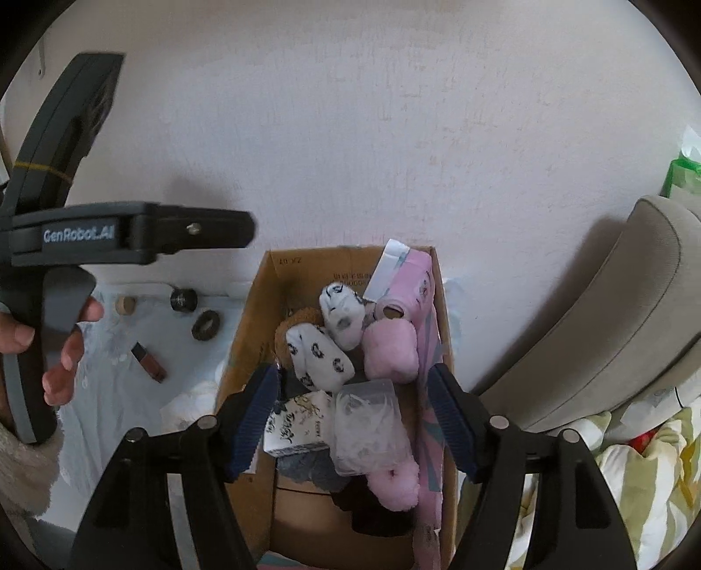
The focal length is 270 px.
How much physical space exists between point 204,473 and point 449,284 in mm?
314

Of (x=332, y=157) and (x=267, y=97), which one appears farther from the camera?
(x=332, y=157)

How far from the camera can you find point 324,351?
22.0 cm

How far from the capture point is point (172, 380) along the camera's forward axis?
0.280 metres

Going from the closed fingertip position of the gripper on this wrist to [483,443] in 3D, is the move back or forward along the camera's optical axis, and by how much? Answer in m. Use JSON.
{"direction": "back", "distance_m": 0.066}

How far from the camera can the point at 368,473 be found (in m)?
0.159

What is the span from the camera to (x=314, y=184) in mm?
223

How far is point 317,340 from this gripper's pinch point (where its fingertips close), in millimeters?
97

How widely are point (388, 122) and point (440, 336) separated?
17.4 centimetres

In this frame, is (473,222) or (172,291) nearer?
(473,222)

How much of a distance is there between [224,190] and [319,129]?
0.109 metres

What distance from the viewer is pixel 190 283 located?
0.336 m

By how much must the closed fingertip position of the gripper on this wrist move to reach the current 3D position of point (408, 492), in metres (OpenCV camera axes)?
(0.040, 0.101, 0.020)

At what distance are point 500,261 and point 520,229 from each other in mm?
52

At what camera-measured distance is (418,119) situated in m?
0.171

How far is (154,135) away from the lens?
6.58 inches

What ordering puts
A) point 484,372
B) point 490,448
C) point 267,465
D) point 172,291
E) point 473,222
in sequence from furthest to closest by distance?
point 484,372 > point 172,291 > point 473,222 > point 267,465 > point 490,448

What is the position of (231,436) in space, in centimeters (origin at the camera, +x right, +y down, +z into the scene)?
(-3.5, 4.2, 6.7)

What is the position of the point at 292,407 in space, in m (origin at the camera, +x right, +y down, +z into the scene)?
(-0.045, 0.088, 0.198)

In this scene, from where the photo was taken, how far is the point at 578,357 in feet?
0.763

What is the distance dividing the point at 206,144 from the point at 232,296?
0.700 feet

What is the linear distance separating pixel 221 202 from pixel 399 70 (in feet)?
0.659

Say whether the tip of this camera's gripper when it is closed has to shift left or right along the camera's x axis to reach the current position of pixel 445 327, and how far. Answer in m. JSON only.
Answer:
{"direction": "right", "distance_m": 0.071}

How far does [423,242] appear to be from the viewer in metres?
0.269

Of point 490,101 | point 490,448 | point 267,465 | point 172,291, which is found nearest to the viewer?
point 490,448

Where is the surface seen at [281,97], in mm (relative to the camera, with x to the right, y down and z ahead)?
(-52, -151, 159)

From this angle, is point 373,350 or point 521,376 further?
point 521,376
